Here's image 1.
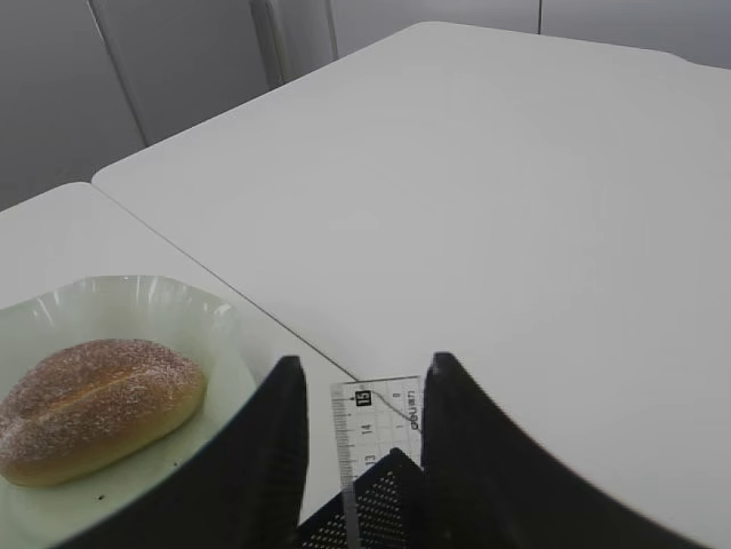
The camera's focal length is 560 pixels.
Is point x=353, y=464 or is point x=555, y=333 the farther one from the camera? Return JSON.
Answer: {"value": "point x=555, y=333"}
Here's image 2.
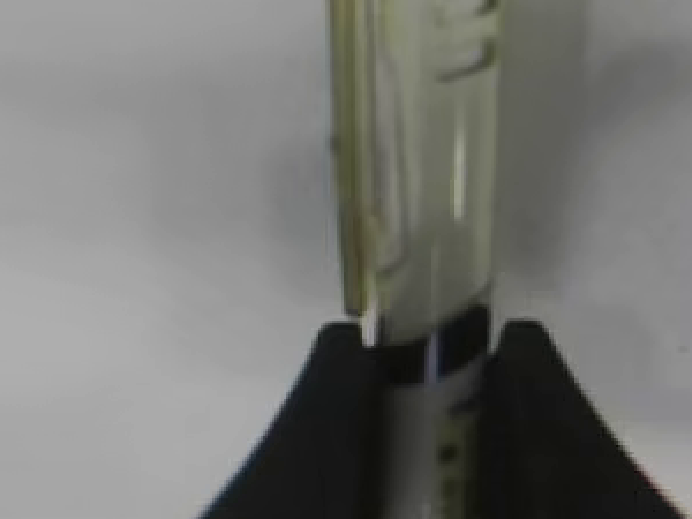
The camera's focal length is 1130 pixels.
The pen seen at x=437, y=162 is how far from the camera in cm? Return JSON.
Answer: {"value_cm": 9.7}
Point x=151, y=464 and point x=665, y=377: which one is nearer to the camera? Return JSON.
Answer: {"value": "point x=665, y=377"}
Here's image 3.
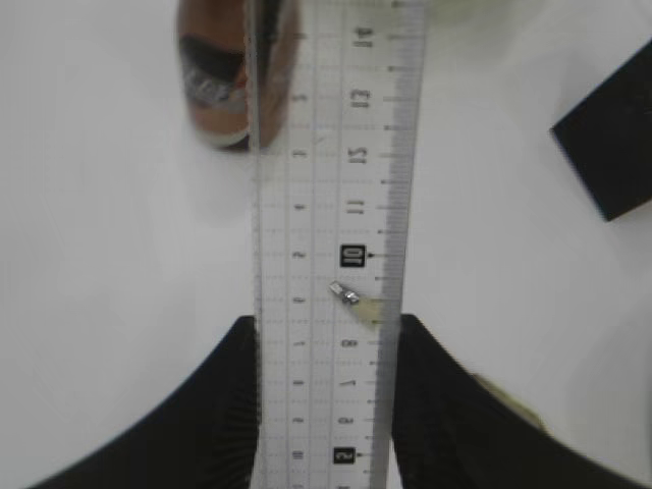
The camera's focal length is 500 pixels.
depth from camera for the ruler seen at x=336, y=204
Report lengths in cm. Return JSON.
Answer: {"value_cm": 9.5}
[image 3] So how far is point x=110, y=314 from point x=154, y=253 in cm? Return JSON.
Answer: {"value_cm": 3.8}
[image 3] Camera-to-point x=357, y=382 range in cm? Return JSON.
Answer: {"value_cm": 10.7}
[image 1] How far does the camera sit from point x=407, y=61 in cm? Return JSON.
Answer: {"value_cm": 81.8}
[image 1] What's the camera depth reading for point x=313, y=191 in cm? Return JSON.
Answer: {"value_cm": 55.3}
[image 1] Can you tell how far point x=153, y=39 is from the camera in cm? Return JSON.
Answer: {"value_cm": 104.7}
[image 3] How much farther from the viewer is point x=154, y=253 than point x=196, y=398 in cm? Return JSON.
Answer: {"value_cm": 19.1}
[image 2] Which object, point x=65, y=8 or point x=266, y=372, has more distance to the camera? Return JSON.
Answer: {"value": "point x=266, y=372"}
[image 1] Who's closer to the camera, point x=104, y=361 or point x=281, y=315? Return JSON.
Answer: {"value": "point x=104, y=361"}
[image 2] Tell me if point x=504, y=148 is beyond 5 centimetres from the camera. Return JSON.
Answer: {"value": true}
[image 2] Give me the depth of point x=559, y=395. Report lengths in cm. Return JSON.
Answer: {"value_cm": 10.0}
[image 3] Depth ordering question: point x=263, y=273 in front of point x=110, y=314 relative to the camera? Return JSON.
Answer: {"value": true}
